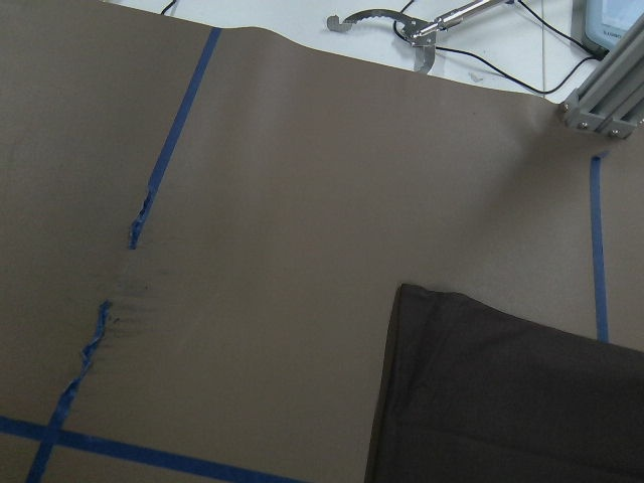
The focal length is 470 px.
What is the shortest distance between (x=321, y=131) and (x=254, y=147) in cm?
6.6

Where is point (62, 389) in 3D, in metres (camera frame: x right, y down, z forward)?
(-0.184, 0.103, 0.330)

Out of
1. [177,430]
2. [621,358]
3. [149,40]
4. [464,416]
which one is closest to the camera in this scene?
[177,430]

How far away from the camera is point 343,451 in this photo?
1.093 ft

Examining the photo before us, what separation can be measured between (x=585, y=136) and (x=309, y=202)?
0.959ft

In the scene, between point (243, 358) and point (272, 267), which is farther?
point (272, 267)

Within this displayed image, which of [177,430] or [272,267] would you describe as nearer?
[177,430]

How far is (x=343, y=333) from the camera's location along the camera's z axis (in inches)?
14.47

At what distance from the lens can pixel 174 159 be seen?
415 mm

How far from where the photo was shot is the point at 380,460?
33.2cm

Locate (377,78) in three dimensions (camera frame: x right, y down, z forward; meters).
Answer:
(0.056, -0.169, 0.477)

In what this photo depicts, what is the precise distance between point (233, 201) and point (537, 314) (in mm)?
274

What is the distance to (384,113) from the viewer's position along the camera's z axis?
0.460 metres

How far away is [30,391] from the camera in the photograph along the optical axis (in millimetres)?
327

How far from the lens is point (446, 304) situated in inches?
15.14

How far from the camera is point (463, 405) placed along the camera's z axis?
0.353 m

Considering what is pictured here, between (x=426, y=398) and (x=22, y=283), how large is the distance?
319 millimetres

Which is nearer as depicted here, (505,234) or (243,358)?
(243,358)

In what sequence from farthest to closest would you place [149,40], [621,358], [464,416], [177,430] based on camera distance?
[149,40] > [621,358] > [464,416] > [177,430]

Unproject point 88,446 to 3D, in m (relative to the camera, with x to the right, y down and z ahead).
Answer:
(-0.160, 0.138, 0.318)

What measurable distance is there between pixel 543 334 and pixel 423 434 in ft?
0.436

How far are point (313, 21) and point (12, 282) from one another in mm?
495

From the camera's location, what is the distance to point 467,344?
1.224 feet
